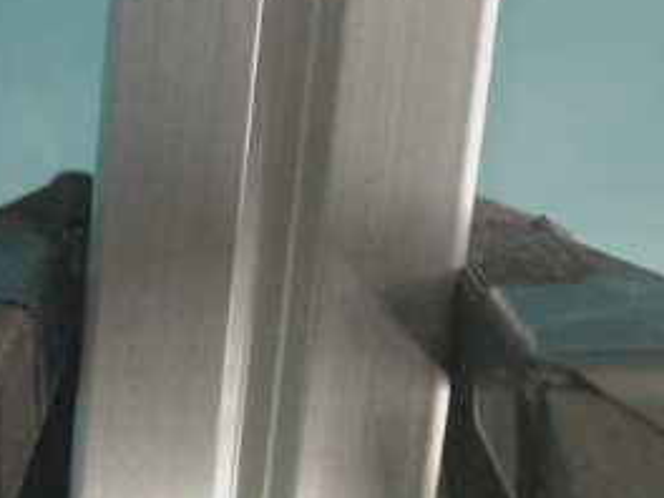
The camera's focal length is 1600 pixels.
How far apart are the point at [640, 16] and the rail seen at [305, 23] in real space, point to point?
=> Best guess: 40.4 cm.
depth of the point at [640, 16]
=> The depth is 50.5 cm.
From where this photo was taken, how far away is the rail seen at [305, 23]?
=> Roughly 11.7 cm.
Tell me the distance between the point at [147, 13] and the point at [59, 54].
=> The distance is about 39.1 cm.
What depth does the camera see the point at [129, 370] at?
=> Approximately 12.2 cm.
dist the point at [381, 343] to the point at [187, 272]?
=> Straight line: 1.6 cm.
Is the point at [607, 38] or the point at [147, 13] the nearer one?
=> The point at [147, 13] is in front.
